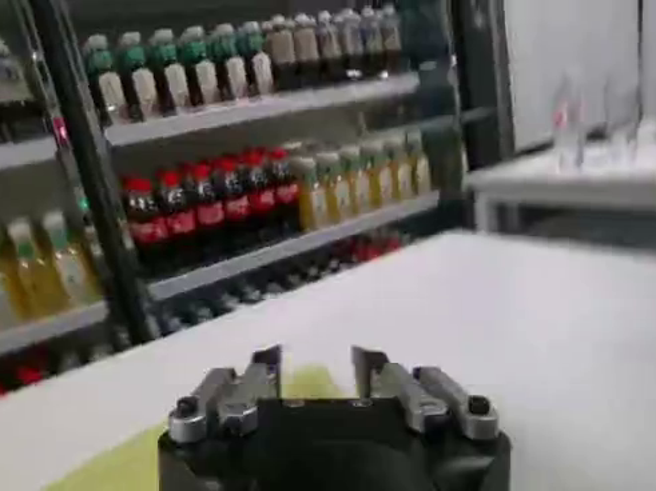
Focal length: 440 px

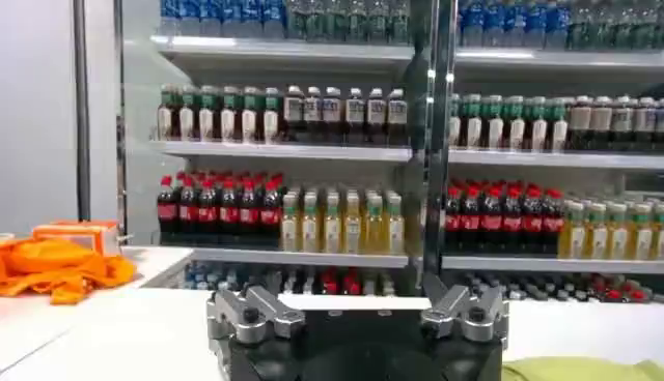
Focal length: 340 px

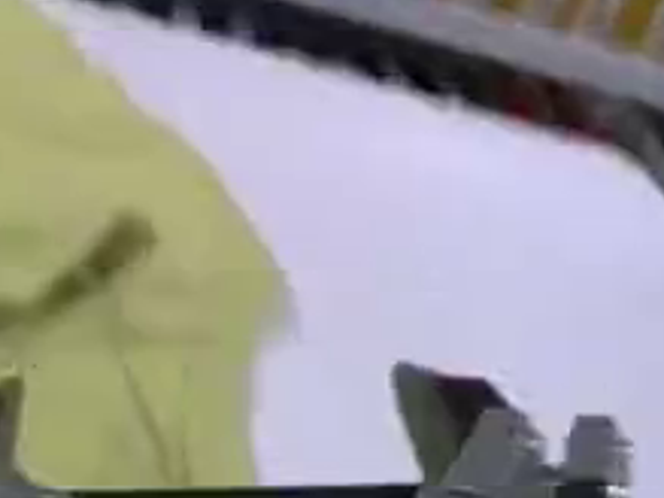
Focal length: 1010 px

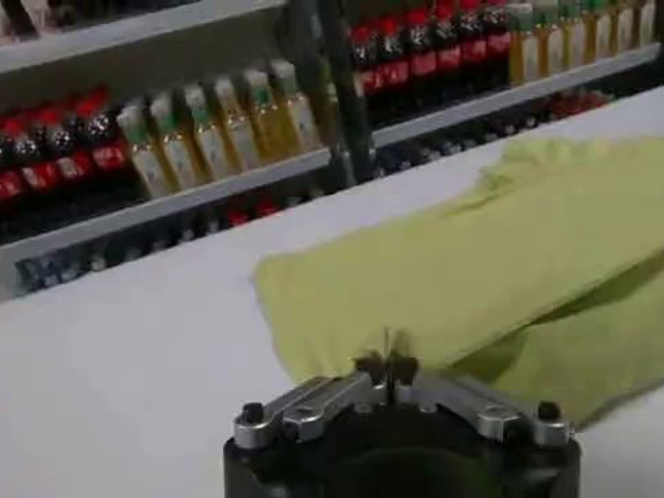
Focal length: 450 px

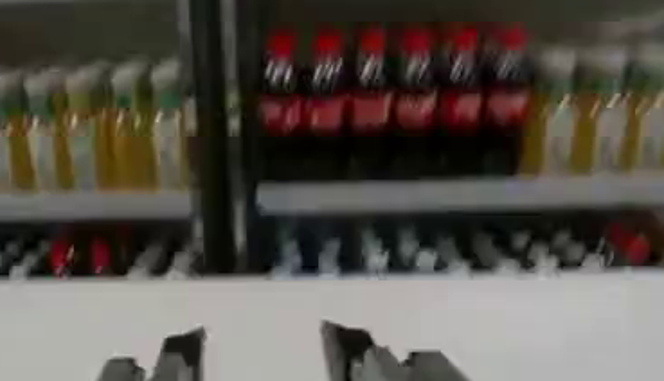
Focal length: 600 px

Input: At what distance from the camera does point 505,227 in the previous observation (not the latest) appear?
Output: approx. 406 mm
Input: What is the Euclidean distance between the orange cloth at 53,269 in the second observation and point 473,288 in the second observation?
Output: approx. 1252 mm
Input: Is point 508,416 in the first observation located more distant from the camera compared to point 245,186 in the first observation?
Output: no
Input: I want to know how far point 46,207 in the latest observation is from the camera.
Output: approx. 948 mm
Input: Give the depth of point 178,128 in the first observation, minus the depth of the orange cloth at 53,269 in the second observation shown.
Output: 345 mm
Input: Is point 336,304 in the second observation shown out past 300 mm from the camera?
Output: yes
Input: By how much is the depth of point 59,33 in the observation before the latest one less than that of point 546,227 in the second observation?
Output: 248 mm
